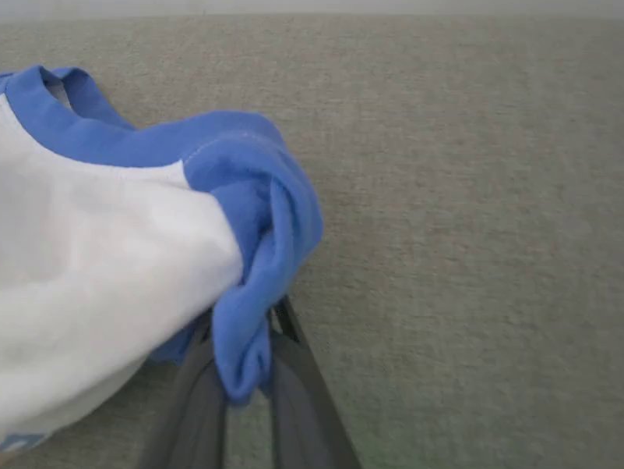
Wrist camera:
estimated depth of point (512, 111): 20.0cm
point (171, 312) camera range: 8.9cm
d(point (171, 312), point (548, 346)): 12.4cm
dist point (512, 111) to point (255, 24): 15.5cm
point (406, 242) depth value: 15.6cm
farther one between point (375, 194) and point (548, 346): point (375, 194)
true distance point (512, 134) to point (406, 242): 8.2cm
more distant of point (255, 24) / point (512, 134): point (255, 24)
